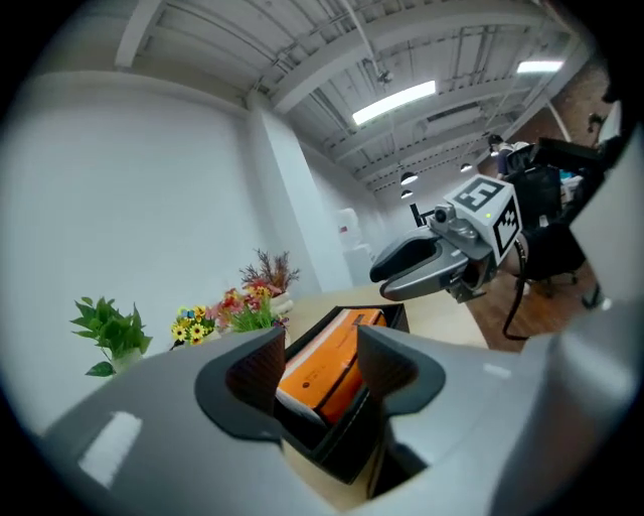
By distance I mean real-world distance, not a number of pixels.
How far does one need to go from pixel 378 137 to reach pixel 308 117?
1.488 meters

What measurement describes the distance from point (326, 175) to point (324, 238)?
177.5 cm

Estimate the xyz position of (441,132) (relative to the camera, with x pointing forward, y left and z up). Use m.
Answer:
(2.885, -3.346, 3.431)

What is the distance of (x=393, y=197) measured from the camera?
4606mm

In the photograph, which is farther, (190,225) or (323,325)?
(190,225)

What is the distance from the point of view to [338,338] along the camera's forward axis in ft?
0.596

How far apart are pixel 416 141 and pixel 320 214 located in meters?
4.326

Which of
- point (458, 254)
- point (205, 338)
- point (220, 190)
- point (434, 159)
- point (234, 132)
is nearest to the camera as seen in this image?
point (458, 254)

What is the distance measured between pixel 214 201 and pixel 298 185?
2.234 ft

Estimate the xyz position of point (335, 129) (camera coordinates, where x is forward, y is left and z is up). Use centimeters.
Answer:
(233.9, -25.3, 232.2)

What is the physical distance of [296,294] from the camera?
3.849ft

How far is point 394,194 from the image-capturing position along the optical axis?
457.9cm

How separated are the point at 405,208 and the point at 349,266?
13.447 feet

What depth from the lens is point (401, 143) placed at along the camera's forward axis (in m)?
3.284

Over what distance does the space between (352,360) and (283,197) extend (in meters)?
1.187

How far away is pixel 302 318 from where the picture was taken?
515 mm

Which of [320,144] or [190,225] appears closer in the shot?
[190,225]

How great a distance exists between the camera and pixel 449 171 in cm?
368.1

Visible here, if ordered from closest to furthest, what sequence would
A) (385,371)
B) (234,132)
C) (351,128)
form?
1. (385,371)
2. (234,132)
3. (351,128)

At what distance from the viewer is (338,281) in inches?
53.94

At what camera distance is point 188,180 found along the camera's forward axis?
72.1 centimetres

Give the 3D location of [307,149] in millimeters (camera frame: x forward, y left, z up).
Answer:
(2175, 236, 1709)

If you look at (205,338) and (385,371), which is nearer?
(385,371)
